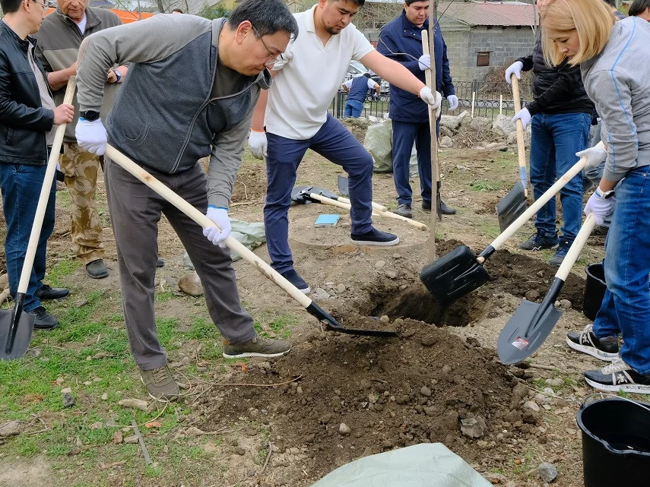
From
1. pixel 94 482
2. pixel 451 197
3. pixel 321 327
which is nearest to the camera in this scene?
pixel 94 482

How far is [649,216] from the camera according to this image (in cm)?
283

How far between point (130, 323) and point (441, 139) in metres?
9.02

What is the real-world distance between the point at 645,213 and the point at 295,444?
194cm

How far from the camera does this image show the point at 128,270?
3.04 metres

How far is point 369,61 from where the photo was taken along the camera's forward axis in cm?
422

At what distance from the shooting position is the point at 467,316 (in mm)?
4503

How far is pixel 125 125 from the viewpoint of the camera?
2.90 metres

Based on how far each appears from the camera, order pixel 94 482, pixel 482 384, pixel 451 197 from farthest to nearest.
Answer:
pixel 451 197 → pixel 482 384 → pixel 94 482

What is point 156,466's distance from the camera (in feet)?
8.85

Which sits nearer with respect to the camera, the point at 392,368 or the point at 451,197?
the point at 392,368

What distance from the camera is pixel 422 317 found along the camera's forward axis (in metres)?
4.62

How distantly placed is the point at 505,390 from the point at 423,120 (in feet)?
11.4

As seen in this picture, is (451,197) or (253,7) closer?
(253,7)

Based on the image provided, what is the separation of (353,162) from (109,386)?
2.28m

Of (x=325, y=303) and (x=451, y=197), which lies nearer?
(x=325, y=303)

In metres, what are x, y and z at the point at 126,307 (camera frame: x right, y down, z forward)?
(-0.98, 0.32, 3.10)

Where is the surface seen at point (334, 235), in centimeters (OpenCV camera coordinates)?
(8, -7, 524)

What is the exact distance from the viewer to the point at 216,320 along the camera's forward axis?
11.3 feet

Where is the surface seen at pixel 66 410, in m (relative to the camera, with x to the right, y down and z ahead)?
(-1.28, 0.83, 3.11)

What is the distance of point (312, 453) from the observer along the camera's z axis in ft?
8.96

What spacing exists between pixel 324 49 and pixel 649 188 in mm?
2188

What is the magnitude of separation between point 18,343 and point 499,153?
8461 mm
